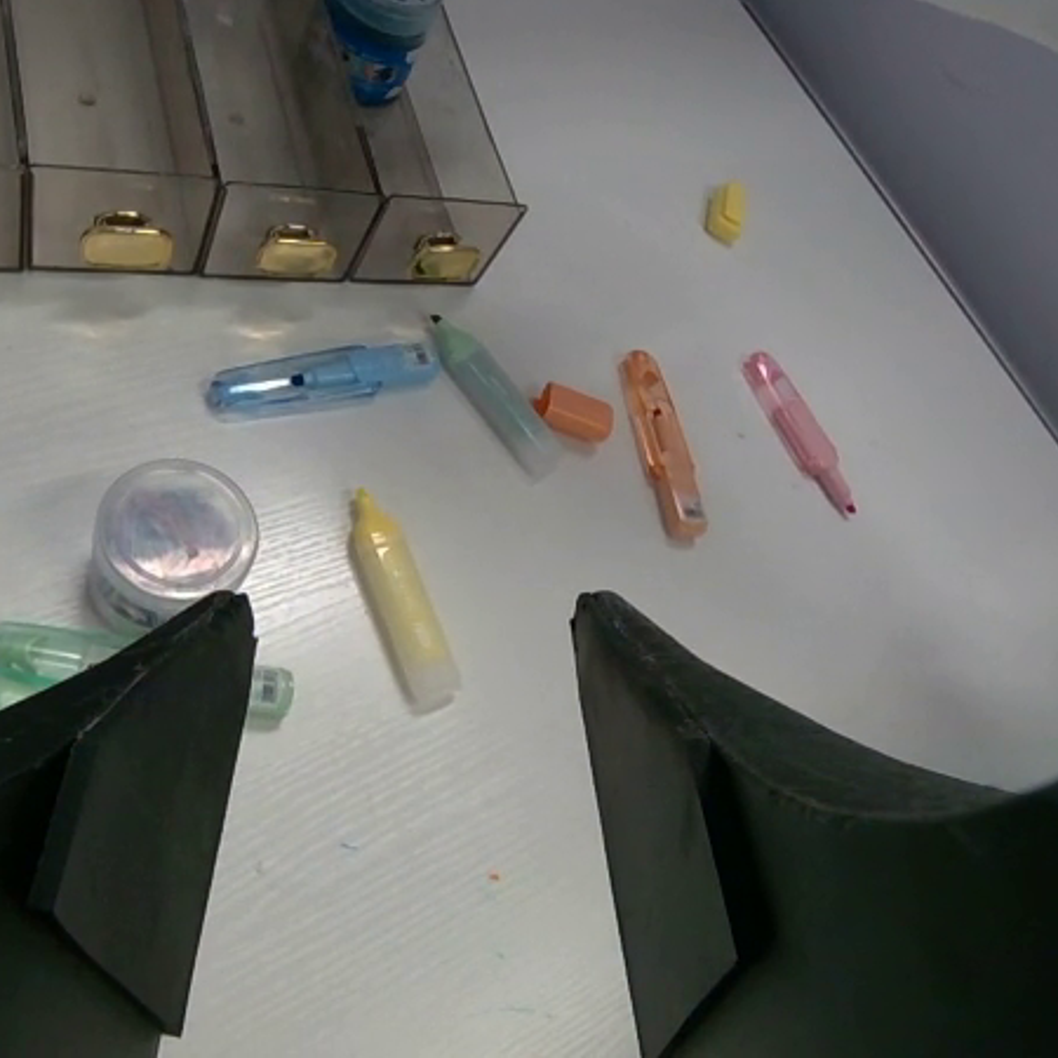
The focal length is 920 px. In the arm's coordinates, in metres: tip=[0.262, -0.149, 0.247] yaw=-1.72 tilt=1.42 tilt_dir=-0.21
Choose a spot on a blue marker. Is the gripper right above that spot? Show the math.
Blue marker: pixel (349, 375)
Spot straight below the gripper: (193, 846)
Offset right in the picture ≈ 0.044 m
Offset up in the picture ≈ 0.218 m
Picture right, in the arm's axes = (cos(yaw), sin(yaw)) = (cos(-1.72), sin(-1.72)) = (-0.149, -0.989)
Picture up, in the arm's axes = (-sin(yaw), cos(yaw)) = (0.989, -0.149)
Move = offset right × picture right + offset up × picture up = 0.044 × (-0.149, -0.989) + 0.218 × (0.989, -0.149) = (0.209, -0.076) m
New position = tip + move = (0.262, -0.149) + (0.209, -0.076) = (0.471, -0.225) m
Length of the move = √(0.209² + (-0.076)²) = 0.222 m
Lined up (within 0.02 m)? 0.222 ≥ 0.02, so no
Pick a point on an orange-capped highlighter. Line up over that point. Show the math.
Orange-capped highlighter: pixel (652, 410)
Spot straight below the gripper: (193, 846)
Offset right in the picture ≈ 0.222 m
Offset up in the picture ≈ 0.248 m
Picture right, in the arm's axes = (cos(yaw), sin(yaw)) = (cos(-1.72), sin(-1.72)) = (-0.149, -0.989)
Picture up, in the arm's axes = (-sin(yaw), cos(yaw)) = (0.989, -0.149)
Move = offset right × picture right + offset up × picture up = 0.222 × (-0.149, -0.989) + 0.248 × (0.989, -0.149) = (0.212, -0.257) m
New position = tip + move = (0.262, -0.149) + (0.212, -0.257) = (0.474, -0.406) m
Length of the move = √(0.212² + (-0.257)²) = 0.333 m
Lined up before the move (within 0.02 m)? 0.333 ≥ 0.02, so no
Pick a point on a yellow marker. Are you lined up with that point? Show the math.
Yellow marker: pixel (379, 546)
Spot straight below the gripper: (193, 846)
Offset right in the picture ≈ 0.064 m
Offset up in the picture ≈ 0.131 m
Picture right, in the arm's axes = (cos(yaw), sin(yaw)) = (cos(-1.72), sin(-1.72)) = (-0.149, -0.989)
Picture up, in the arm's axes = (-sin(yaw), cos(yaw)) = (0.989, -0.149)
Move = offset right × picture right + offset up × picture up = 0.064 × (-0.149, -0.989) + 0.131 × (0.989, -0.149) = (0.120, -0.083) m
New position = tip + move = (0.262, -0.149) + (0.120, -0.083) = (0.382, -0.232) m
Length of the move = √(0.120² + (-0.083)²) = 0.146 m
Lined up (within 0.02 m)? 0.146 ≥ 0.02, so no
